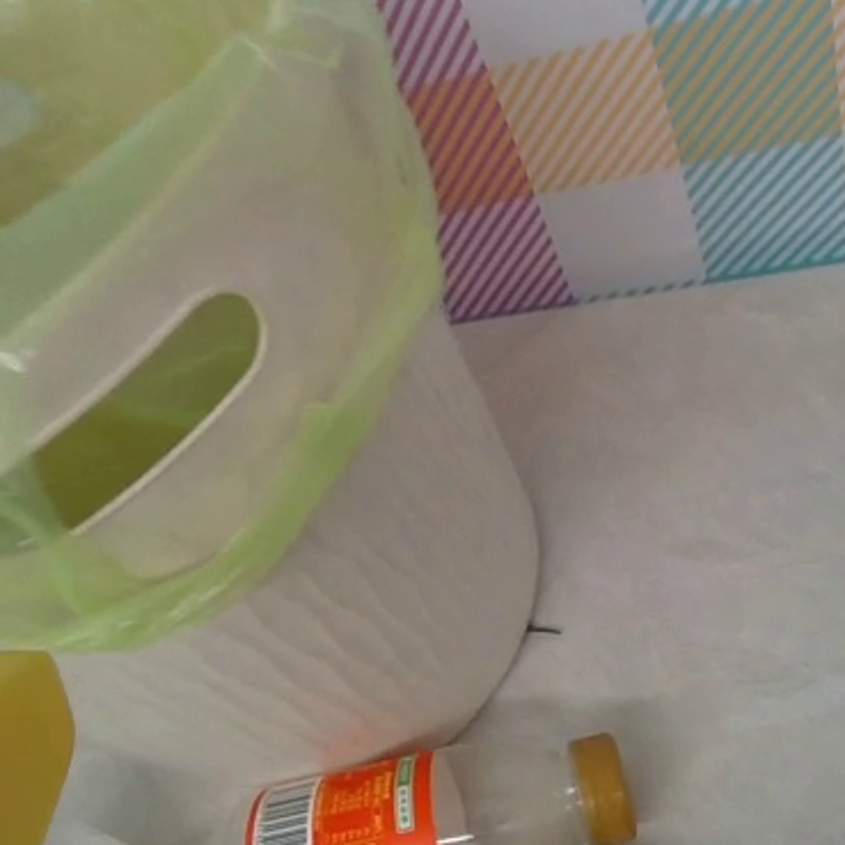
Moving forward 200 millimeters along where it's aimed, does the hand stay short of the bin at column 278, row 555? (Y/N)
N
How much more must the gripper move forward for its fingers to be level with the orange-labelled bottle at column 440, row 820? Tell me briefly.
157 millimeters ahead.
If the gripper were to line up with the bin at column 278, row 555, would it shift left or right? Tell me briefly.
Left, I think.
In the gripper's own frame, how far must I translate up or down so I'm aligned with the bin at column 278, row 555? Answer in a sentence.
It's 90 millimeters down.
